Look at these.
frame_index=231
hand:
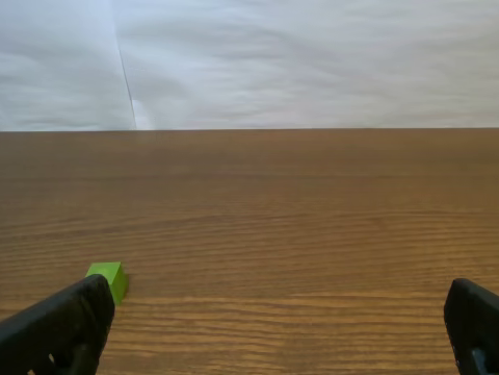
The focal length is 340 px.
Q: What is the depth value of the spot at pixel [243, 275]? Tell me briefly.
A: The spot at pixel [243, 275] sits about 0.332 m away.
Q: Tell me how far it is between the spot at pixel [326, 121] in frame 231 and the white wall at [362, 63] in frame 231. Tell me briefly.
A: About 0.115 m, straight-line.
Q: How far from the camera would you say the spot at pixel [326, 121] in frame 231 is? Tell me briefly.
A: Around 0.618 m.
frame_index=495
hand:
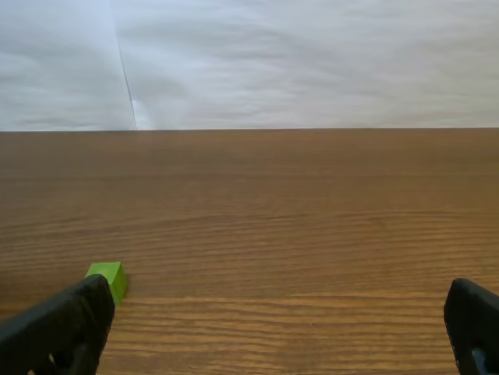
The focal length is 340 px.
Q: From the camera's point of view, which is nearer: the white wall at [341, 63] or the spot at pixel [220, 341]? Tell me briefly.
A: Should be the spot at pixel [220, 341].
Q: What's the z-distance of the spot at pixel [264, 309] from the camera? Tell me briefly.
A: The camera is 0.297 m from the spot at pixel [264, 309].
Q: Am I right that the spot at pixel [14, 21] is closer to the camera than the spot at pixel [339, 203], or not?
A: No.
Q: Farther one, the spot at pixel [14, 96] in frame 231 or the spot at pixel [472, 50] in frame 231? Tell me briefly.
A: I'd go with the spot at pixel [14, 96] in frame 231.
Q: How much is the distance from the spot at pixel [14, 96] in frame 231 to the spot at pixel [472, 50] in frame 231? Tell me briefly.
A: approx 0.782 m
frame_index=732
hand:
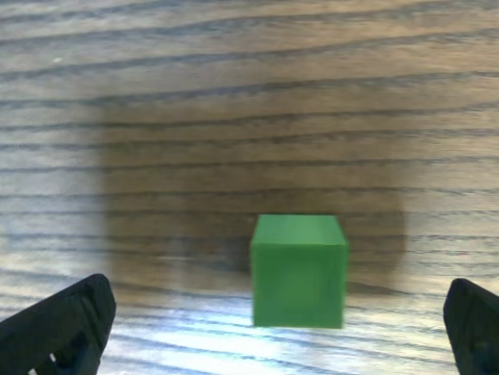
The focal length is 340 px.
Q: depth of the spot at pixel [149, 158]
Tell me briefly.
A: Roughly 0.123 m from the viewpoint.
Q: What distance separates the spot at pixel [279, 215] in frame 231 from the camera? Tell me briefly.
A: It's roughly 0.412 m from the lens.
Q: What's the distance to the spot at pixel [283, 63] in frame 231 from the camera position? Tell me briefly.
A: Close to 0.566 m.
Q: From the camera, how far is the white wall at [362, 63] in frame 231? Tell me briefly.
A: 0.558 m from the camera.
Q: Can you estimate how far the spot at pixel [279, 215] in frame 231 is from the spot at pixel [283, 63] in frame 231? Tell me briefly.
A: Roughly 0.285 m in a straight line.
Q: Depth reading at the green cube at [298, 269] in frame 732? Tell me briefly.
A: About 0.096 m from the camera.
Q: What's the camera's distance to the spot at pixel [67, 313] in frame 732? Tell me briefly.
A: Looks like 0.083 m.
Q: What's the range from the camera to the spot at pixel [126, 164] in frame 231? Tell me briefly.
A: 0.534 m from the camera.
